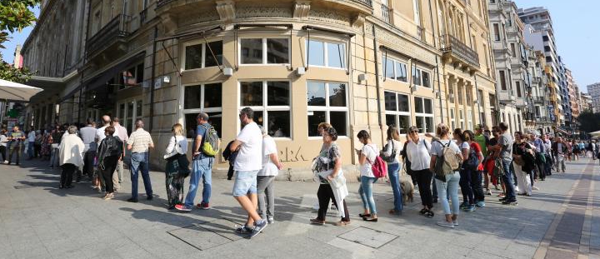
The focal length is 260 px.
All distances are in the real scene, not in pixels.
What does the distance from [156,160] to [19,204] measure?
480 cm

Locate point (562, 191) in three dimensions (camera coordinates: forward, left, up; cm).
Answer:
(805, -770, -183)

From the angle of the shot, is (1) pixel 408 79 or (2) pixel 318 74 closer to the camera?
(2) pixel 318 74

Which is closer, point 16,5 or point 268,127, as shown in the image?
point 16,5

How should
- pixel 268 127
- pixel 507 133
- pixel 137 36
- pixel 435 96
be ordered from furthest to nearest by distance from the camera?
pixel 435 96 > pixel 137 36 > pixel 268 127 > pixel 507 133

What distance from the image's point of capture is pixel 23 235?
3.74 meters

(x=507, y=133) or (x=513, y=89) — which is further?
(x=513, y=89)

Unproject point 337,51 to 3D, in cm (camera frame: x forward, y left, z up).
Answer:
(1023, -141, 302)

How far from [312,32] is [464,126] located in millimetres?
15586

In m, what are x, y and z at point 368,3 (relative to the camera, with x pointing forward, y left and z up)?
(10.53, -2.70, 4.98)

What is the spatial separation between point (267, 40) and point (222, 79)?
2127 millimetres

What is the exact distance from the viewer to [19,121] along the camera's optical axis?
33385 millimetres

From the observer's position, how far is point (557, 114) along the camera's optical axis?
66.5 metres

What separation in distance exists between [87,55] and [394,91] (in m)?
17.9

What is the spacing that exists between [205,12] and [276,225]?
8392 millimetres

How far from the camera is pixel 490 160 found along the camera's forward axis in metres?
7.51

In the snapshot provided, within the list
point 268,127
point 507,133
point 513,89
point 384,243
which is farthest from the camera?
point 513,89

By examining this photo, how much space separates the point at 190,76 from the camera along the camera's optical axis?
9564 millimetres

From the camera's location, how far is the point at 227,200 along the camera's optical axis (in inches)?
233

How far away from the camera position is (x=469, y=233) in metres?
4.29

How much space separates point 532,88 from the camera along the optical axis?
43892 millimetres

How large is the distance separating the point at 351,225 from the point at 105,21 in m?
19.0

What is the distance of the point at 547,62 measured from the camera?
247 ft
